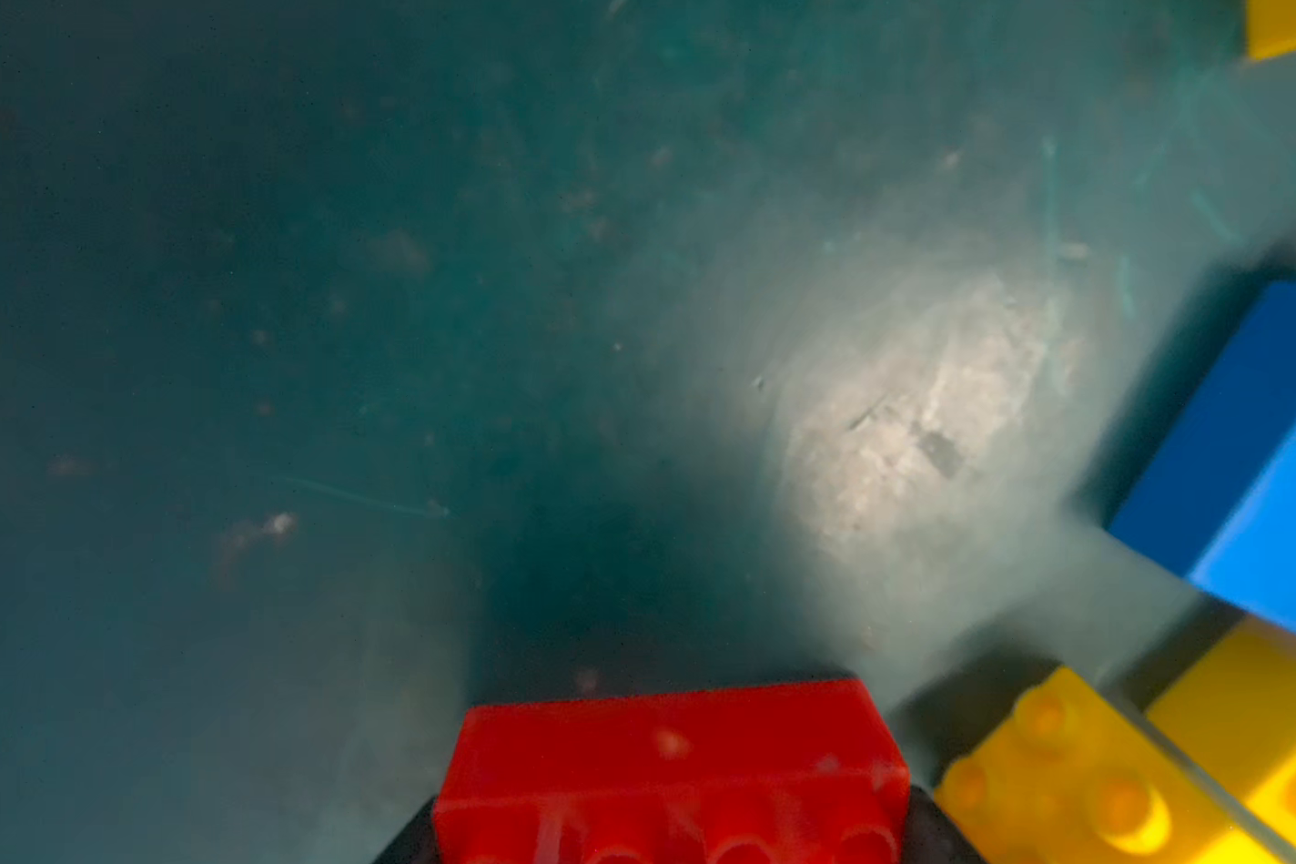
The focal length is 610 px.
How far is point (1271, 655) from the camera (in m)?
0.096
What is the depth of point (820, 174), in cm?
7.6
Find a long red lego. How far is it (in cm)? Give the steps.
Position in the image: (677, 825)
Edges: (434, 818), (903, 818)
Size in the image = 903 - 434 = 469 px
Real size ≈ 6.2 cm
Depth = focal length * real size / size in the image = 610 * 6.2 / 469 = 8.1 cm
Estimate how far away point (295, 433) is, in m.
0.083
